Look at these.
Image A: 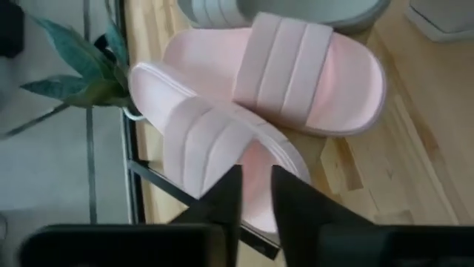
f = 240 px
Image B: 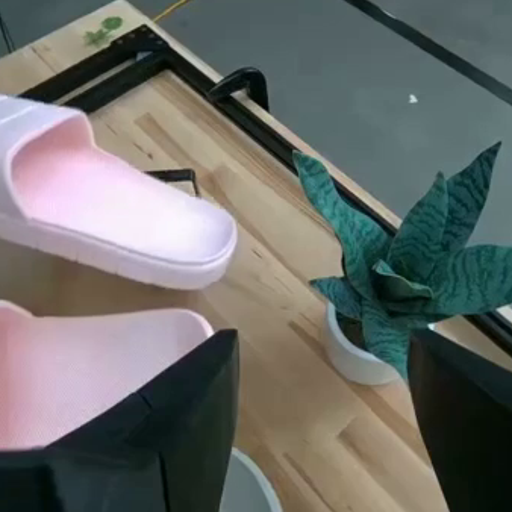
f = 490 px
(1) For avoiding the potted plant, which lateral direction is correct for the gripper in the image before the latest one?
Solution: right
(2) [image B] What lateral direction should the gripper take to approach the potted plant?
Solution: right
